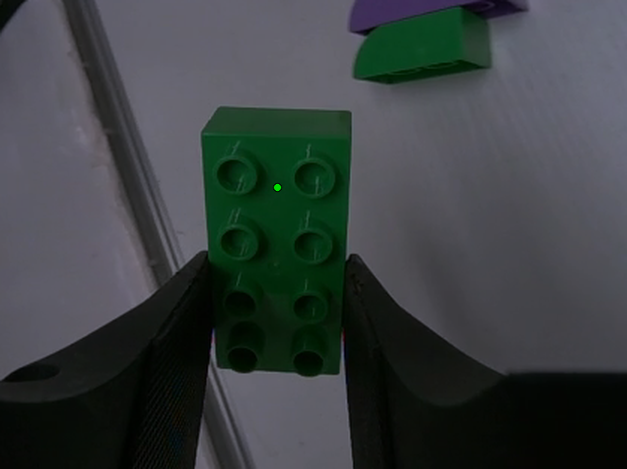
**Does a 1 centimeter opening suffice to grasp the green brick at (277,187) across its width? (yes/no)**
No

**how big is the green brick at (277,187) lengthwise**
6.3 centimeters

